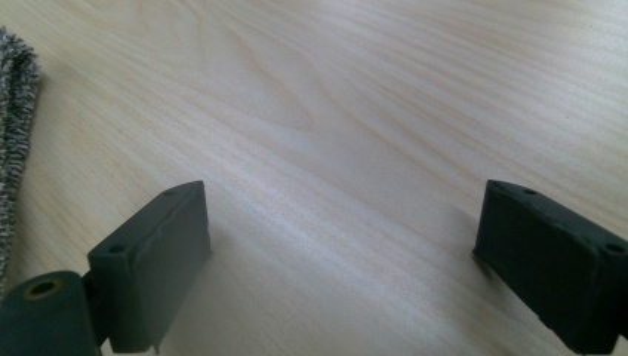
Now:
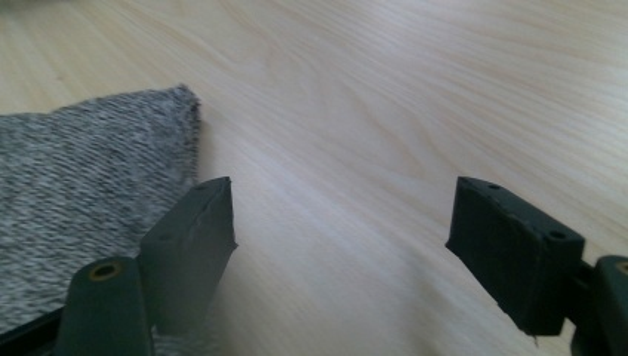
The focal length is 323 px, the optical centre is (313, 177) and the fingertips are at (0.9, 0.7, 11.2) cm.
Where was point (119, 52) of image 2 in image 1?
out of view
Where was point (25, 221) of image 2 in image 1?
out of view
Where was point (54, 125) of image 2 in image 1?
out of view
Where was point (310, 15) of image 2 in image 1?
out of view
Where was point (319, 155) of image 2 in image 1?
[188, 110]
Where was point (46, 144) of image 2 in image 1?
out of view
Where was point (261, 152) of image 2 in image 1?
[117, 111]
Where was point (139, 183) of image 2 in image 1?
out of view
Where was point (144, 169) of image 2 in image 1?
out of view
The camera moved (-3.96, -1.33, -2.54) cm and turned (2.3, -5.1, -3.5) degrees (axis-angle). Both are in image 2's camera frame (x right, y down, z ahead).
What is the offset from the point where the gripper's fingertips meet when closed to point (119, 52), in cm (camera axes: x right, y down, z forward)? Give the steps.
In image 1: out of view, so can't triangulate
Depth by eye ≈ 21.2 cm
Right of the camera ≈ -12.9 cm
Down from the camera ≈ -8.3 cm
Offset = (right, down, depth) - fingertips = (-12.9, -8.3, 21.2) - (0.9, 0.7, 11.2) = (-13.8, -9.0, 10.0) cm
Between the fingers? no
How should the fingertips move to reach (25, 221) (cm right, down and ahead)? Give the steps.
In image 1: out of view, so can't triangulate
Depth by eye ≈ 11.9 cm
Right of the camera = (x - centre x) * depth / focal length = (25 - 313) * 11.9 / 323 = -10.6 cm
Down from the camera = (y - centre y) * depth / focal length = (221 - 177) * 11.9 / 323 = 1.6 cm
Offset = (right, down, depth) - fingertips = (-10.6, 1.6, 11.9) - (0.9, 0.7, 11.2) = (-11.5, 0.9, 0.7) cm
Between the fingers? no
